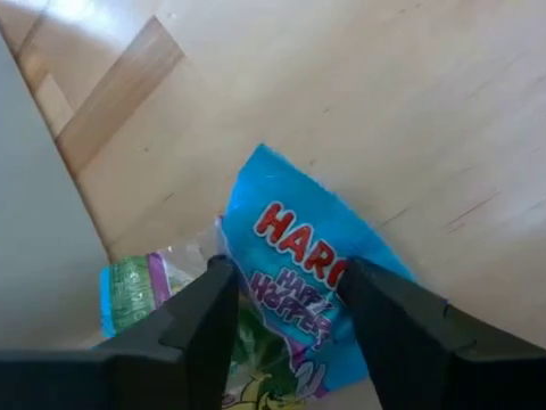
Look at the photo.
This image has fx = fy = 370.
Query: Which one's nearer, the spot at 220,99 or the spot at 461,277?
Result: the spot at 461,277
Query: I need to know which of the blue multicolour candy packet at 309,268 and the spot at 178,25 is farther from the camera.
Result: the spot at 178,25
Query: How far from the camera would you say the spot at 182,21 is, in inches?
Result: 4.9 inches
